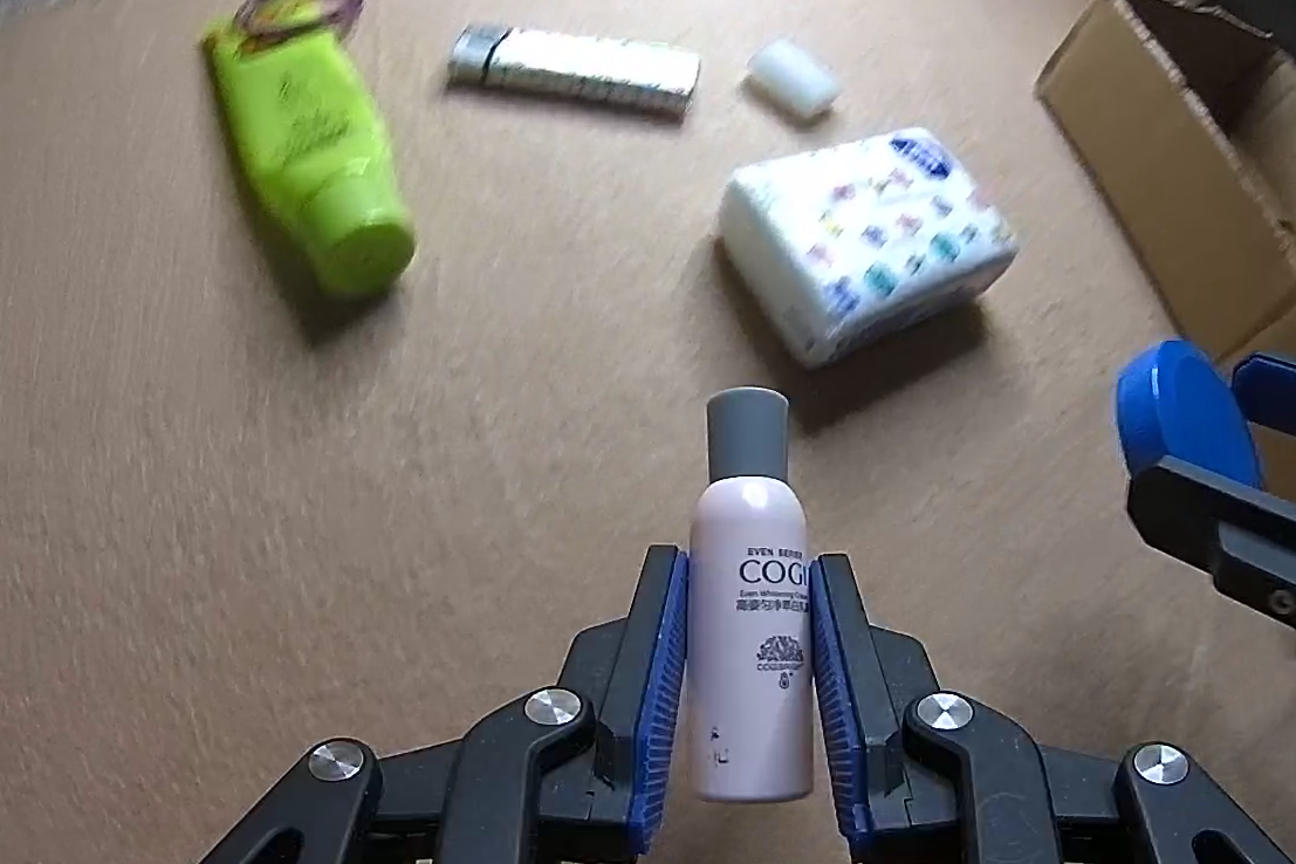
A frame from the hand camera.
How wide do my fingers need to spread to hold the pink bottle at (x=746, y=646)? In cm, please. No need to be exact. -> From the image, the width of the pink bottle at (x=746, y=646) is estimated at 2 cm.
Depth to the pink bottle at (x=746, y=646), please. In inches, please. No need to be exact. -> The estimated depth of the pink bottle at (x=746, y=646) from the camera is 4 in.
